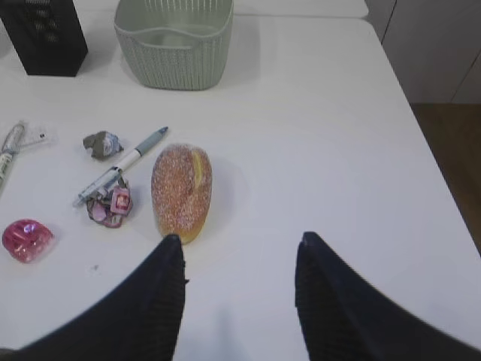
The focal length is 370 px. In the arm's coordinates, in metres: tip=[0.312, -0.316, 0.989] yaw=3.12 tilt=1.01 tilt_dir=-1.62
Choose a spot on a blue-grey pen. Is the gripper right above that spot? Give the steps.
Blue-grey pen: at (113, 174)
Going straight down, the gripper lands at: (224, 348)
Error right in the image ≈ -0.128 m
Error up in the image ≈ 0.184 m
Image right, in the arm's axes = (cos(yaw), sin(yaw)) = (cos(3.12), sin(3.12)) = (-1.000, 0.022)
Image up, in the arm's axes = (-sin(yaw), cos(yaw)) = (-0.022, -1.000)
Move = error right × image right + error up × image up = -0.128 × (-1.000, 0.022) + 0.184 × (-0.022, -1.000) = (0.124, -0.187) m
Target = tip + move = (0.312, -0.316) + (0.124, -0.187) = (0.436, -0.503) m
Length of the move = √(0.124² + (-0.187)²) = 0.224 m
Lined up (within 0.02 m)? 0.224 ≥ 0.02, so no
